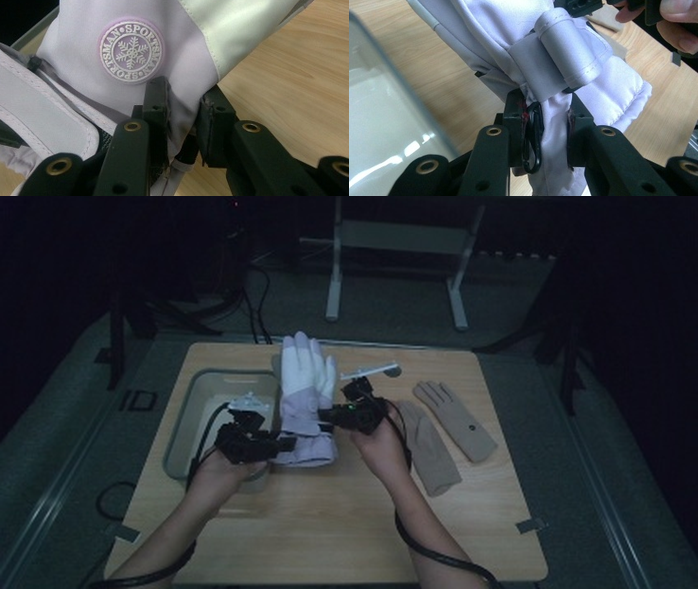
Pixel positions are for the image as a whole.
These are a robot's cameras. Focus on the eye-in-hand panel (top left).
### What's the depth of the round snowflake badge located at (131, 51) in this frame?
around 8.4 cm

### Do you know how wide the round snowflake badge located at (131, 51) is?
around 2.5 cm

